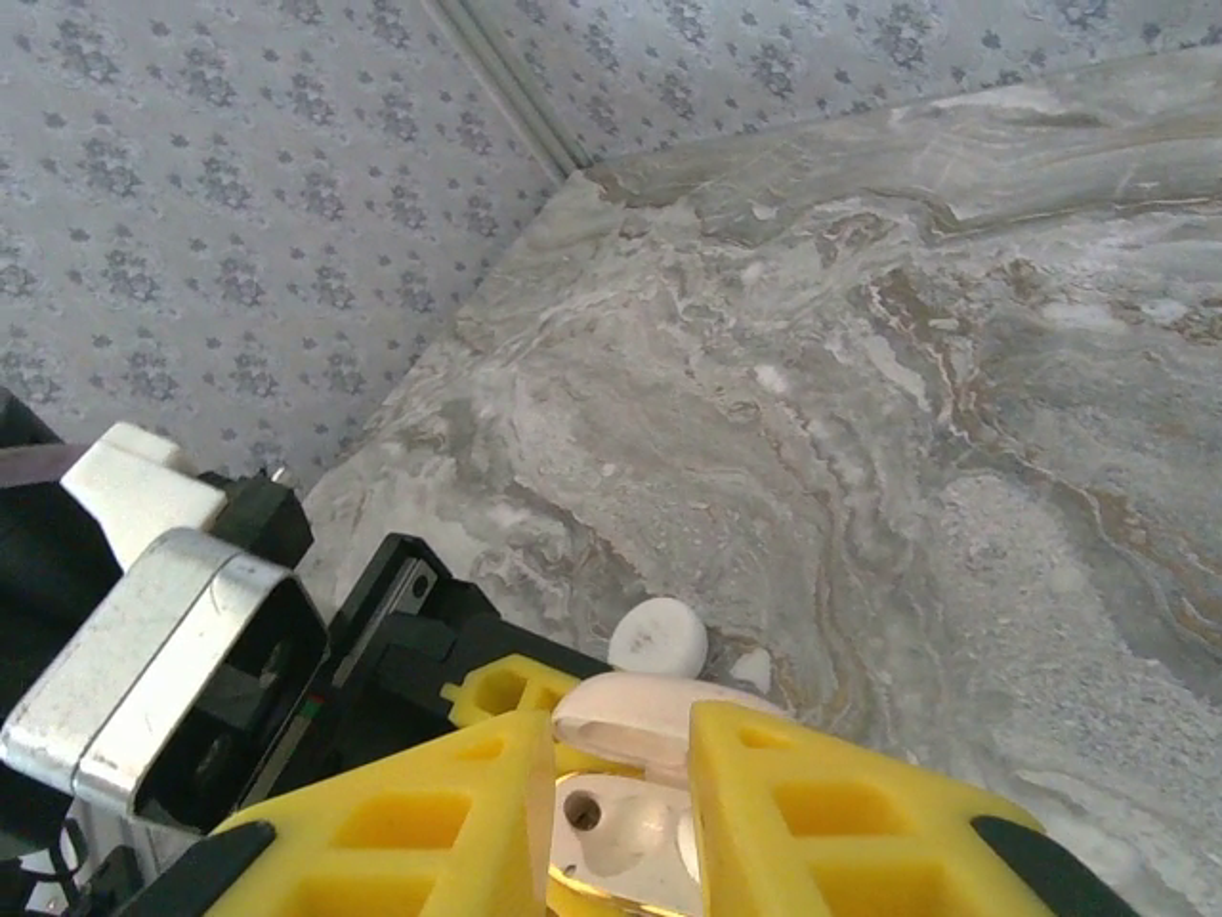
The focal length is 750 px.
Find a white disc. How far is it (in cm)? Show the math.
Pixel: (659, 639)
Edges: (613, 632), (707, 640)
Size in the image = sqrt((707 - 613)^2 + (640 - 632)^2) = 94 px
Physical size: about 4.6 cm
Depth = focal length * physical size / size in the image = 750 * 4.6 / 94 = 36.7 cm
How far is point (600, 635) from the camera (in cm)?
38.7
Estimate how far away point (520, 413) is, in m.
0.571
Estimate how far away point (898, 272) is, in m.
0.425
